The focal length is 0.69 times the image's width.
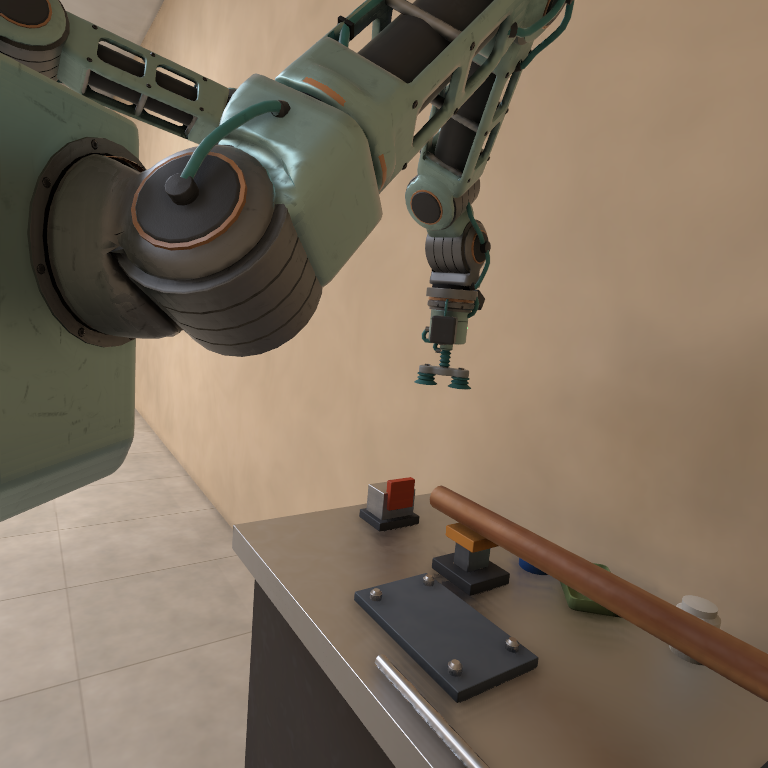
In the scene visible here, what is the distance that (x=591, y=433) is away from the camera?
1.046 metres

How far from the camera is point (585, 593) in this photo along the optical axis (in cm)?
71.3

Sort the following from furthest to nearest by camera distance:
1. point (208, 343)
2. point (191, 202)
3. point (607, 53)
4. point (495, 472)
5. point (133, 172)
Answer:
point (495, 472) → point (607, 53) → point (208, 343) → point (133, 172) → point (191, 202)

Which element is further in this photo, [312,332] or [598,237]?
[312,332]

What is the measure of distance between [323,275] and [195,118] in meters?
0.495

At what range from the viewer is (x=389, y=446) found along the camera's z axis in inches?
64.04

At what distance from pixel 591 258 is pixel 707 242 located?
21.3 centimetres

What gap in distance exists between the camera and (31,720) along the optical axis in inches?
60.91

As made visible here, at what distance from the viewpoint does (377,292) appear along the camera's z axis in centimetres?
167.0

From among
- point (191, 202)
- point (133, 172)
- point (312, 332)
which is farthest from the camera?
point (312, 332)

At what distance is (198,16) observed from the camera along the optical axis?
329.0 centimetres

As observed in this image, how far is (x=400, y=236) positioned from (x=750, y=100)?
90.7cm

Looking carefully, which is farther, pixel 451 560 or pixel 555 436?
pixel 555 436

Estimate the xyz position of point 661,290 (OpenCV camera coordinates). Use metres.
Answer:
(0.477, -0.161, 0.928)

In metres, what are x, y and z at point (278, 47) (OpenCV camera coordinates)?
(-0.447, -1.424, 2.282)

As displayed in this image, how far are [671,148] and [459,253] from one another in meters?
0.504

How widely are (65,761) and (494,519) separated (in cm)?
140.4

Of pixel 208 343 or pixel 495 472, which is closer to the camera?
pixel 208 343

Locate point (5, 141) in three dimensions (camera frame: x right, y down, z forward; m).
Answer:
(-0.191, -0.122, 0.272)

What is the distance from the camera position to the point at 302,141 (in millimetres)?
302

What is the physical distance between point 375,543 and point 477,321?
58.7 cm

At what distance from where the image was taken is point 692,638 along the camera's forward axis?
598mm

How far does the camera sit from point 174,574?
2384 mm
